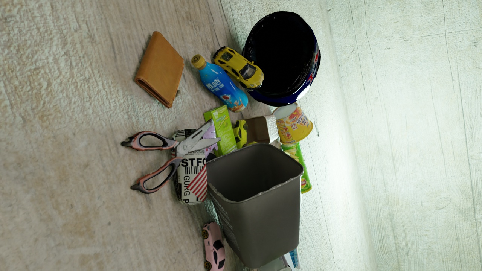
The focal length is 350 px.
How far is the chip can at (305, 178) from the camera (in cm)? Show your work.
Opposite edges: (290, 144), (304, 193)
True span across the view ~ 20.0 cm
Span in pixels = sqrt((304 - 290)**2 + (193 - 144)**2) = 51 px
Distance from the camera = focal length * true span / span in pixels = 350 * 20.0 / 51 = 137.3 cm
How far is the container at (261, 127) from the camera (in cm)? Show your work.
Opposite edges: (247, 129), (277, 129)
True span across the view ~ 9.5 cm
Span in pixels = 277 - 247 = 30 px
Distance from the camera = focal length * true span / span in pixels = 350 * 9.5 / 30 = 110.8 cm
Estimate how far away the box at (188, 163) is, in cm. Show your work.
Opposite edges: (188, 129), (191, 205)
True span across the view ~ 16.5 cm
Span in pixels = sqrt((191 - 188)**2 + (205 - 129)**2) = 76 px
Distance from the camera = focal length * true span / span in pixels = 350 * 16.5 / 76 = 76.0 cm
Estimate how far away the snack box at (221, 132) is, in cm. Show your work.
Opposite edges: (214, 108), (229, 152)
True span across the view ~ 12.5 cm
Span in pixels = sqrt((229 - 214)**2 + (152 - 108)**2) = 46 px
Distance from the camera = focal length * true span / span in pixels = 350 * 12.5 / 46 = 95.1 cm
